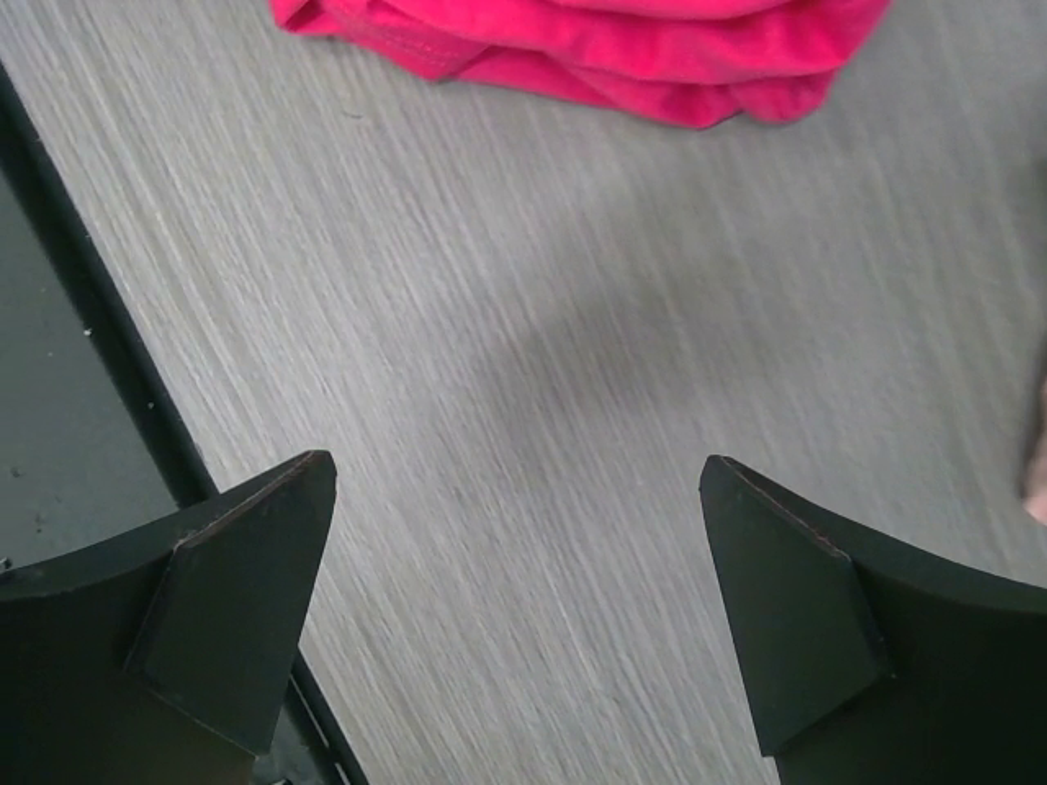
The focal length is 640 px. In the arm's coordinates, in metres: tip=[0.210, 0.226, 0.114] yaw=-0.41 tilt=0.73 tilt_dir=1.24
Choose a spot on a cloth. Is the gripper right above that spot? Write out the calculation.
Cloth: pixel (692, 64)
Where the gripper would land: (536, 399)
Gap right in the picture ≈ 0.048 m
Gap up in the picture ≈ 0.108 m
Picture right, in the arm's axes = (cos(yaw), sin(yaw)) = (cos(-0.41), sin(-0.41)) = (0.917, -0.399)
Picture up, in the arm's axes = (-sin(yaw), cos(yaw)) = (0.399, 0.917)
Move = gap right × picture right + gap up × picture up = 0.048 × (0.917, -0.399) + 0.108 × (0.399, 0.917) = (0.087, 0.080) m
Target = tip + move = (0.210, 0.226) + (0.087, 0.080) = (0.297, 0.306) m
Length of the move = √(0.087² + 0.080²) = 0.118 m
Lined up (within 0.02 m)? 0.118 ≥ 0.02, so no
